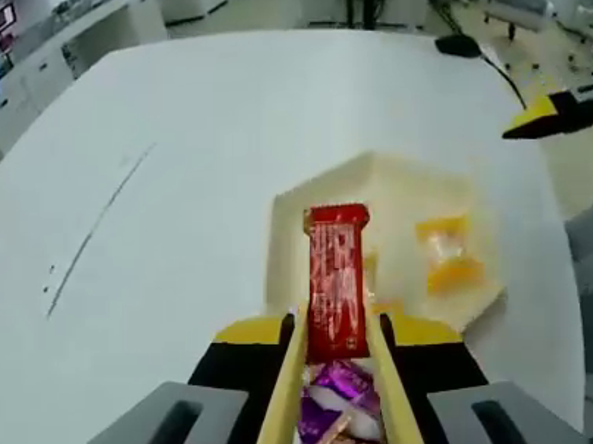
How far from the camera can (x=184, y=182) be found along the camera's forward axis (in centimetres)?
38.0

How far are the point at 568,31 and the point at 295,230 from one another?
4.610 m

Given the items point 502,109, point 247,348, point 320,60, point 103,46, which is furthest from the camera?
point 103,46

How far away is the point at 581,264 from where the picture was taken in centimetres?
23.7

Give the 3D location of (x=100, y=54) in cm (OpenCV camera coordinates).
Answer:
(-206.2, -157.2, 234.1)

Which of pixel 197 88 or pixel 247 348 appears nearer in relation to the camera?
pixel 247 348

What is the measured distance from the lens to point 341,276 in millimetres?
146

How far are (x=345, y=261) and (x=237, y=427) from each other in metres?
0.105

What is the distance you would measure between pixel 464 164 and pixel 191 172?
0.345 metres

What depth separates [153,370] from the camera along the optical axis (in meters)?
0.245

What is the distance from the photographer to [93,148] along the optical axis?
47.1 cm

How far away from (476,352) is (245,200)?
0.280m

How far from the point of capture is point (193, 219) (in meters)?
0.342

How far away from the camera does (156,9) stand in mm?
2298

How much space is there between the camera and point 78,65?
2.453 m

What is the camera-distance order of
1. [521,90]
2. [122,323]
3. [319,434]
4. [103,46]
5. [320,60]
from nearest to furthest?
[319,434] < [122,323] < [320,60] < [521,90] < [103,46]

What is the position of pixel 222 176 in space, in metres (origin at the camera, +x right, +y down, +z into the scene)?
(-0.092, -0.054, 0.374)

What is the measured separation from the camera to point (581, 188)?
3.568ft

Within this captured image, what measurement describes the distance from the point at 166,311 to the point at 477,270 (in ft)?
0.951

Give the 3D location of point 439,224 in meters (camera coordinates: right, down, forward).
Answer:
(0.131, 0.005, 0.264)

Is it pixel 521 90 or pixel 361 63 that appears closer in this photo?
pixel 361 63

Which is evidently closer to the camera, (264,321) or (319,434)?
(264,321)

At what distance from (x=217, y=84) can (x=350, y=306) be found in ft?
1.684
